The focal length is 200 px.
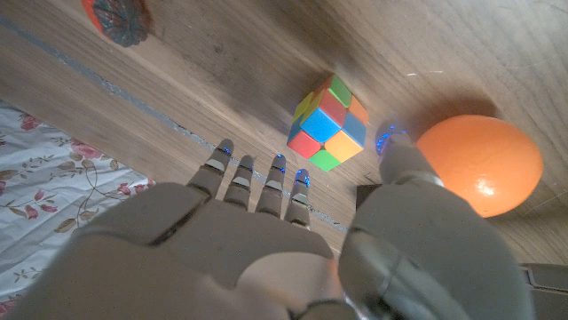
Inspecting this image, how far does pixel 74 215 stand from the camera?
1.282 feet

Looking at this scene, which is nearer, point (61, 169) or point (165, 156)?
point (165, 156)

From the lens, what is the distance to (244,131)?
256 mm

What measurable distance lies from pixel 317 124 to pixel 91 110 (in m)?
0.389

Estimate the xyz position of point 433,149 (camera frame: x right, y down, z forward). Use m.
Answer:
(0.110, -0.012, 0.150)

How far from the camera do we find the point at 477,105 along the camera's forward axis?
0.157 meters

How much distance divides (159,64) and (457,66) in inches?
10.81

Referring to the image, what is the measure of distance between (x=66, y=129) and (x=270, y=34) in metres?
0.502

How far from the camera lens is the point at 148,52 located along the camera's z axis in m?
0.209

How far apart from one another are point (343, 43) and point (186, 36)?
14.3 centimetres

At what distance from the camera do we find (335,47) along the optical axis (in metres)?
0.156

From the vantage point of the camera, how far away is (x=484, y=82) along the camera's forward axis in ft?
0.477

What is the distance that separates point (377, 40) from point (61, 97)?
46.5cm

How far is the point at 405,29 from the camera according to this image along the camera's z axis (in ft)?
0.448

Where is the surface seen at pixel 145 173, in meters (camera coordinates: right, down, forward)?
(-0.330, 0.014, 0.461)

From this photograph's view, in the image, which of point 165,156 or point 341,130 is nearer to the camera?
point 341,130

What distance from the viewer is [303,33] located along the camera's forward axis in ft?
0.508

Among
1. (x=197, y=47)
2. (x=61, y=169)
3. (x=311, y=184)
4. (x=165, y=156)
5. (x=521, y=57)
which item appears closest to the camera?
(x=521, y=57)

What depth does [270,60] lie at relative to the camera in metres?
0.179

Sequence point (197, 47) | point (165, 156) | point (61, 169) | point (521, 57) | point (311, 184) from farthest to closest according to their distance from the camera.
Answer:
point (61, 169) > point (165, 156) > point (311, 184) > point (197, 47) > point (521, 57)

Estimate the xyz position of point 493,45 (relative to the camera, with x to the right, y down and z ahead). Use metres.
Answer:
(0.134, -0.073, 0.129)

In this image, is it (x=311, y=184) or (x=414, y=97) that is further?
(x=311, y=184)

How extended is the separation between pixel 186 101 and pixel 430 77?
10.00 inches
